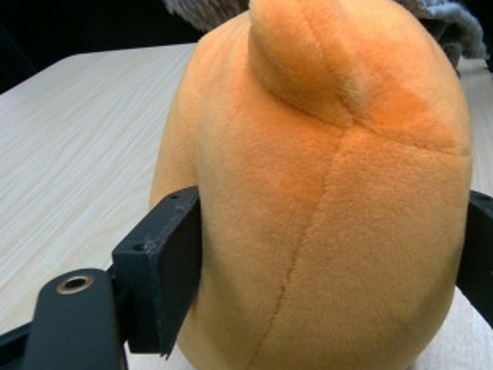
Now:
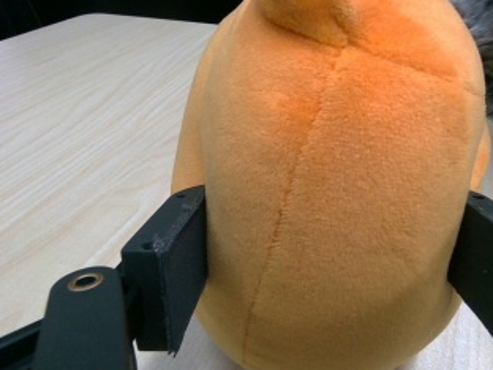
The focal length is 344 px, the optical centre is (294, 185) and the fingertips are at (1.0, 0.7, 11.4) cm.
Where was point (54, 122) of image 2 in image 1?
[41, 173]
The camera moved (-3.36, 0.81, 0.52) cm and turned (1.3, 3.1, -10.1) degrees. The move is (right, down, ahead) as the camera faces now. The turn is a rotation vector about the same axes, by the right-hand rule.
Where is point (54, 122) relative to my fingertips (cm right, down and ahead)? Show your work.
In image 1: (41, 173)
Lens distortion: small
Corrected for the turn = (41, 173) rotated by (-1.3, -3.1, 10.1) degrees = (17, 133)
Shift in x = 17 - 54 = -37 px
Pixels from centre = 17 - 294 = -277 px
Depth = (focal length · move right - pixels from centre · move ahead) / shift = (344 · (-3.36) - (-277) · 0.52) / (-37) = (-1155.84 - (-144.04)) / (-37) = -1011.8 / (-37) = 27.3 cm
Right of the camera = (x - centre x) · depth / focal length = (54 - 294) · 27.3 / 344 = -19.0 cm
Down from the camera = (y - centre y) · depth / focal length = (122 - 185) · 27.3 / 344 = -5.0 cm
Offset = (right, down, depth) - fingertips = (-19.0, -5.0, 27.3) - (1.0, 0.7, 11.4) = (-20.0, -5.7, 15.9) cm
If I closed now, would that point be between the fingertips? no
